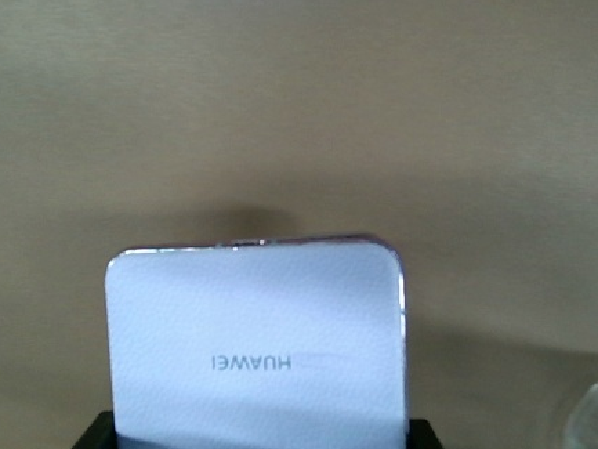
Find the pale phone and give the pixel. If something is missing from the image, reply "n/a".
Answer: (254, 348)
distance from camera to point (294, 162) (inches)? Reply in plain English.
Answer: Its depth is about 7.1 inches.
Tell me the distance from the viewpoint to point (111, 212). Answer in inches. Reply in plain English.
Answer: Maybe 7.2 inches.
